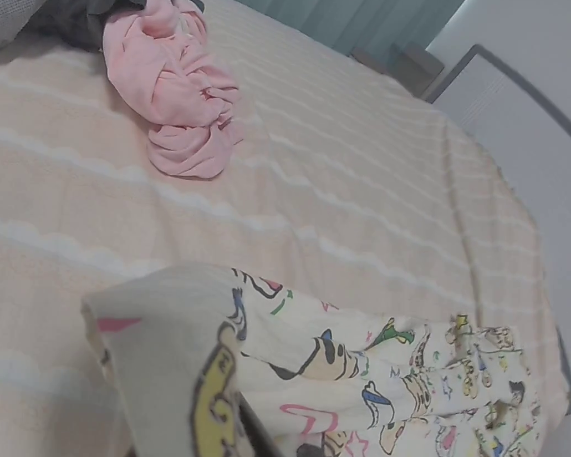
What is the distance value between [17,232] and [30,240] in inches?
0.43

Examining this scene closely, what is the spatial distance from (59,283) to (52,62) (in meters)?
0.269

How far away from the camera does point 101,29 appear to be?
0.207m

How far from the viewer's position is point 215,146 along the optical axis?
0.801 ft

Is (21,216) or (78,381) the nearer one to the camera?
(78,381)

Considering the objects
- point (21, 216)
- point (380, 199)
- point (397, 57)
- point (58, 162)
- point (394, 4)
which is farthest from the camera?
point (397, 57)

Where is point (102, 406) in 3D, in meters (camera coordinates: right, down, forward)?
(-0.086, 0.092, 0.109)

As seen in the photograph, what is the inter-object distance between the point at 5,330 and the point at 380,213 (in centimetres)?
41.3

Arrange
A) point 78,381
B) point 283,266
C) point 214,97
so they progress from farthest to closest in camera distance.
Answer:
point 214,97, point 283,266, point 78,381

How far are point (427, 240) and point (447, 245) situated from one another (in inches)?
2.97

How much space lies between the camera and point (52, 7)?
0.198m

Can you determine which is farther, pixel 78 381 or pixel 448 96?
pixel 448 96

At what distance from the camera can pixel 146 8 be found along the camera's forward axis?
0.220 m

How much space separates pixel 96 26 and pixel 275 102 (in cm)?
28.4

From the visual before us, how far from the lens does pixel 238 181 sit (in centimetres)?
26.8

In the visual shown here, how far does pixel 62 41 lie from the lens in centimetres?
25.0

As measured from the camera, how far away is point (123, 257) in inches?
6.34

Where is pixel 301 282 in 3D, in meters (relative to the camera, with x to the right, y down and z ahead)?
(0.014, 0.044, 0.240)

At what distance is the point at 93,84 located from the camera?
236mm

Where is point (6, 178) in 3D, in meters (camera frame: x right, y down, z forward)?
(-0.187, -0.037, 0.134)

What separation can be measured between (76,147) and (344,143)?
0.403 metres

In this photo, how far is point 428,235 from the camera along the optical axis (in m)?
0.465

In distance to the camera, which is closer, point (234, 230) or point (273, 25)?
point (234, 230)
